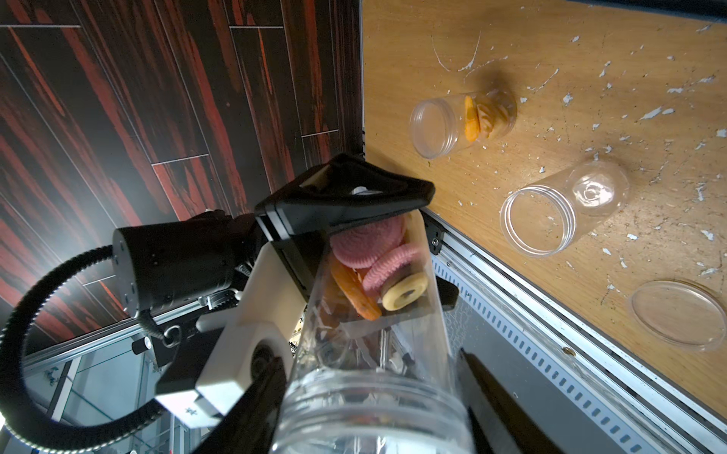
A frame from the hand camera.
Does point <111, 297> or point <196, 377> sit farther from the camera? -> point <111, 297>
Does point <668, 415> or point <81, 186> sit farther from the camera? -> point <81, 186>
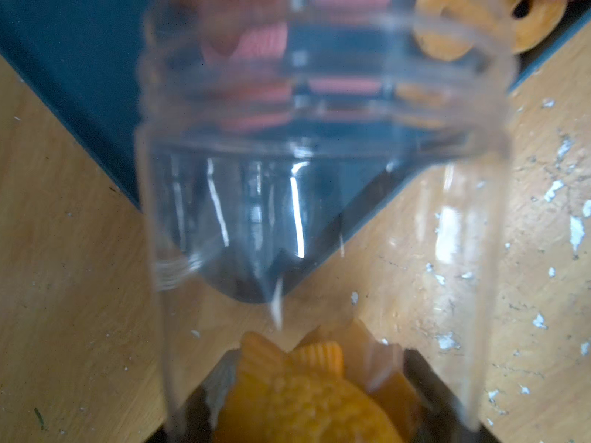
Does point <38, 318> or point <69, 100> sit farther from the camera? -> point <38, 318>
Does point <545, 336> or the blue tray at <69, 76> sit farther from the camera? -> the blue tray at <69, 76>
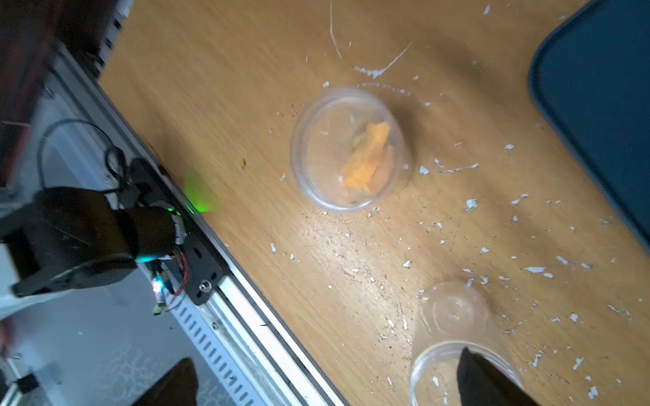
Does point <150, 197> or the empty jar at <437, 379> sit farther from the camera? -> point <150, 197>
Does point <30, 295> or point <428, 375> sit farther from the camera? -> point <30, 295>
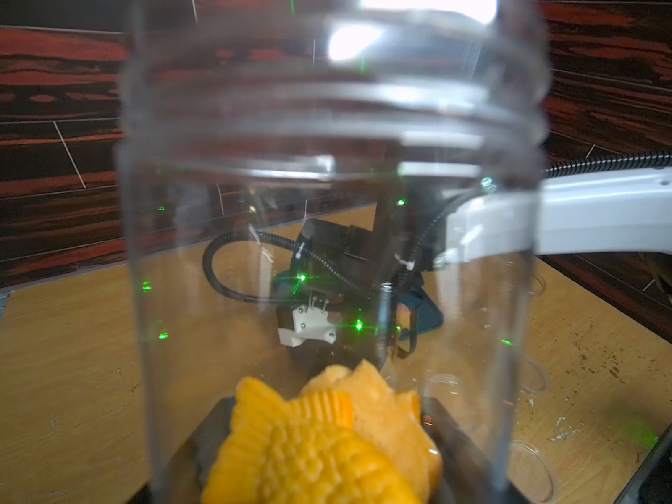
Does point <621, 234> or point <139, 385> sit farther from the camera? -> point <139, 385>
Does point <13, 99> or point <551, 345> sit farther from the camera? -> point <551, 345>
